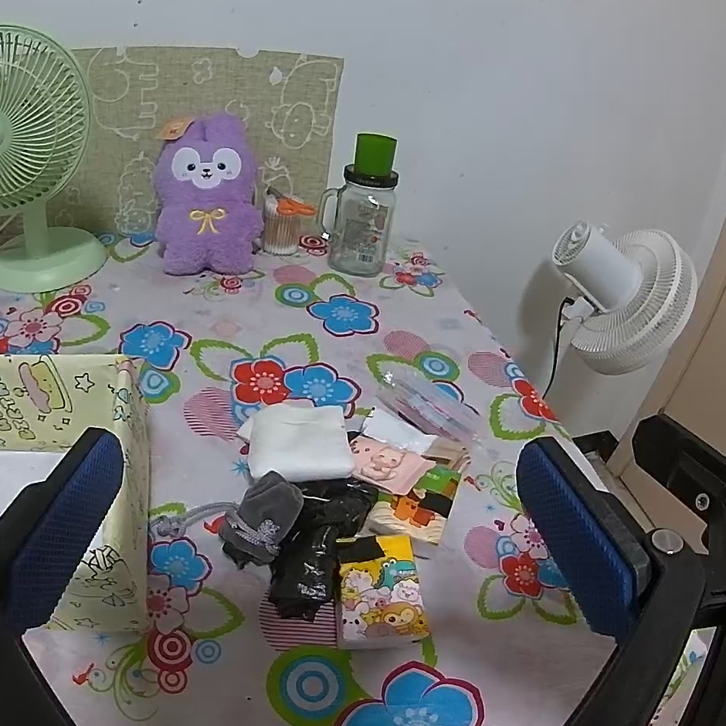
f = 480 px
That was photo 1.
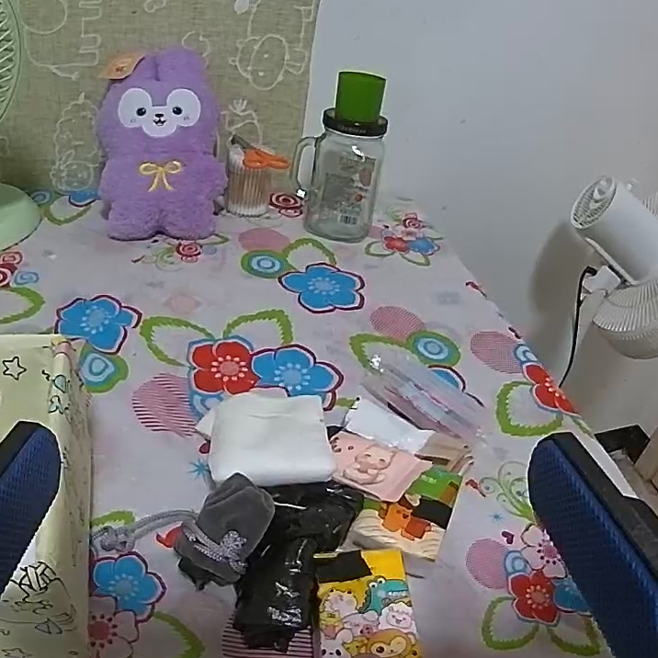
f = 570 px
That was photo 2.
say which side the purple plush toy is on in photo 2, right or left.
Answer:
left
